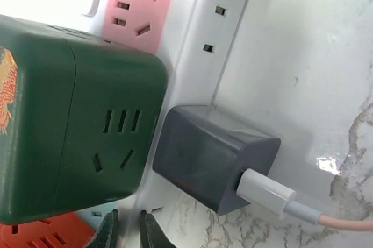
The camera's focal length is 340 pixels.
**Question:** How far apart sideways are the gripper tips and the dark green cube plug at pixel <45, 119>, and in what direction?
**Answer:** From here, 2.3 cm left.

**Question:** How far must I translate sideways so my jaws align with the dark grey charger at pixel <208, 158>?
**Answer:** About 2.6 cm right.

